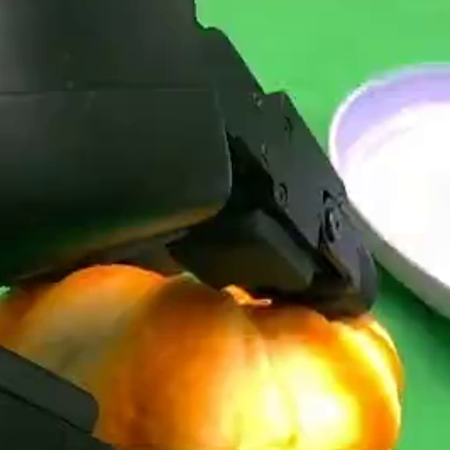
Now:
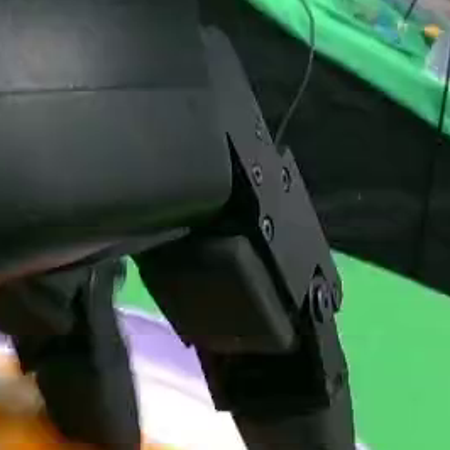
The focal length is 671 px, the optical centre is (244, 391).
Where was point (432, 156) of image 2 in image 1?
out of view
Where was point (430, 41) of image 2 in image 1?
out of view
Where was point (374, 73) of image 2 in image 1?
out of view
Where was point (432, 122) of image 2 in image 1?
out of view
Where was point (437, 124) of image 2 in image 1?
out of view
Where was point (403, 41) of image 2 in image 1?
out of view
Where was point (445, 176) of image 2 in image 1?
out of view
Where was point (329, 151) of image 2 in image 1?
out of view
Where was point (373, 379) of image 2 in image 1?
out of view
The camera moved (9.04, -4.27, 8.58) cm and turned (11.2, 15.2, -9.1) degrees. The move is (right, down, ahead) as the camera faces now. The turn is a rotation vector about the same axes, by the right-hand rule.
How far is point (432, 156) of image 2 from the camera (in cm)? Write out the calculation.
Same point in image 1: out of view, so can't triangulate
Estimated depth ≈ 84.9 cm
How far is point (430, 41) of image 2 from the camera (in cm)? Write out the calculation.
Same point in image 1: out of view, so can't triangulate
Estimated depth ≈ 102.1 cm
